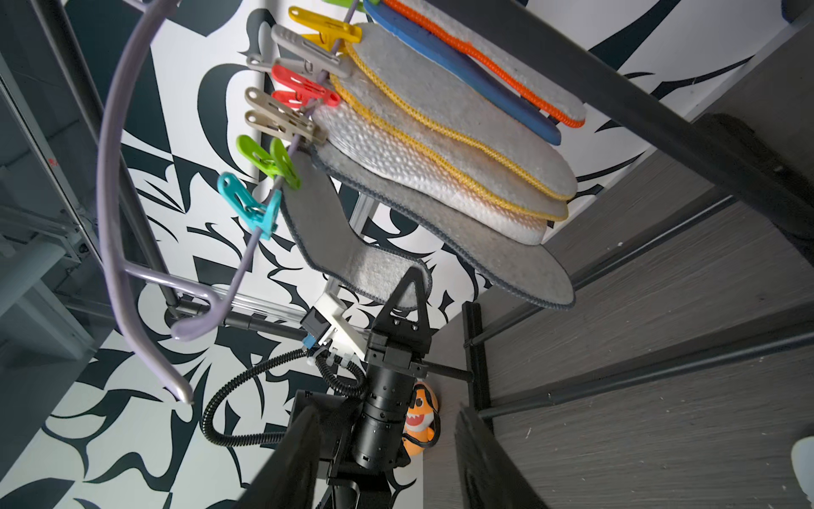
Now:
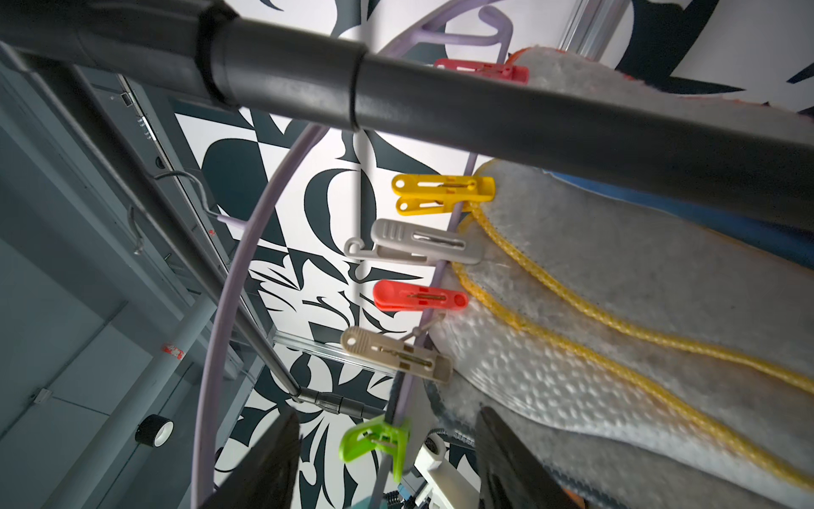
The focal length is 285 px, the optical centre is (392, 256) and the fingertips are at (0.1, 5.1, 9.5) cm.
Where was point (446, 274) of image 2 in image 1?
[325, 83]
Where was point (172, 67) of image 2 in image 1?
out of view
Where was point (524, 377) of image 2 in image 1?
[372, 149]
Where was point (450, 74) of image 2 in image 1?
out of view
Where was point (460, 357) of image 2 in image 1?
[332, 132]
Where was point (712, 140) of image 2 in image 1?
out of view
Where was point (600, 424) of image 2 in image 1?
[412, 178]
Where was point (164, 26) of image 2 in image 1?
out of view
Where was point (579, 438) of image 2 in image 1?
[401, 188]
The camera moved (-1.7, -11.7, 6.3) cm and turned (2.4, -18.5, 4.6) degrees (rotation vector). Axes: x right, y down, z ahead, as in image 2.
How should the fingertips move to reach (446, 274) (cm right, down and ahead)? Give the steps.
Match in image 1: (325, 83)
Lens distortion: small, but non-square pixels can throw off triangulation
Depth ≈ 15.5 cm
Right of the camera = (x - centre x) × depth / focal length = (446 - 392) × 15.5 / 285 = 2.9 cm
Down from the camera = (y - centre y) × depth / focal length = (274 - 256) × 15.5 / 285 = 1.0 cm
From the fingertips = (right, down, depth) - fingertips = (2.9, 1.0, 15.5) - (0.1, 5.1, 9.5) = (2.8, -4.1, 6.0) cm
Between the fingers? no
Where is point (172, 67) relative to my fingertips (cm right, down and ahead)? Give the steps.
Match in image 1: out of view, so can't triangulate
Depth ≈ 9.4 cm
Right of the camera ≈ -7.2 cm
Down from the camera ≈ -5.8 cm
From the fingertips = (right, down, depth) - fingertips = (-7.2, -5.8, 9.4) - (0.1, 5.1, 9.5) = (-7.3, -10.9, -0.1) cm
Between the fingers? no
